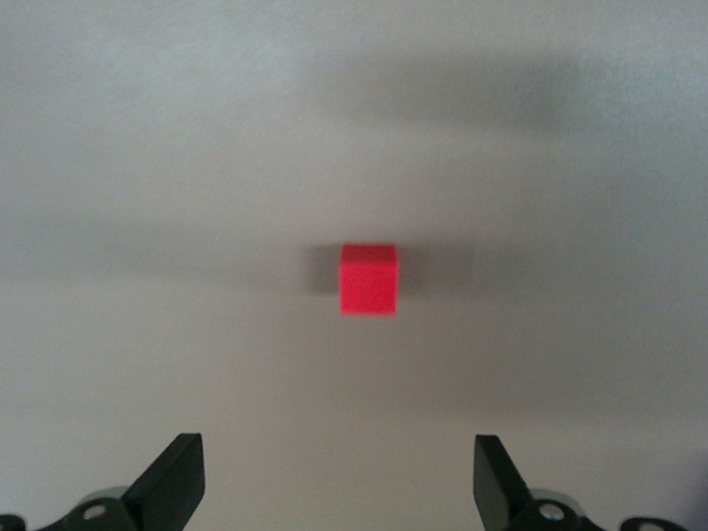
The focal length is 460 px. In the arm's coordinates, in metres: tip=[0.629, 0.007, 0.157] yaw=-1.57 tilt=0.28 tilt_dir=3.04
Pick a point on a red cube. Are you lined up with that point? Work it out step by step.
Red cube: at (368, 273)
Going straight down, the gripper lands at: (357, 315)
Gap right in the image ≈ 0.008 m
Gap up in the image ≈ 0.027 m
Image right, in the arm's axes = (cos(yaw), sin(yaw)) = (cos(-1.57), sin(-1.57)) = (0.001, -1.000)
Image up, in the arm's axes = (-sin(yaw), cos(yaw)) = (1.000, 0.001)
Move = gap right × image right + gap up × image up = 0.008 × (0.001, -1.000) + 0.027 × (1.000, 0.001) = (0.027, -0.008) m
New position = tip + move = (0.629, 0.007) + (0.027, -0.008) = (0.656, -0.001) m
Length of the move = √(0.027² + (-0.008)²) = 0.028 m
Lined up (within 0.02 m)? 0.028 ≥ 0.02, so no
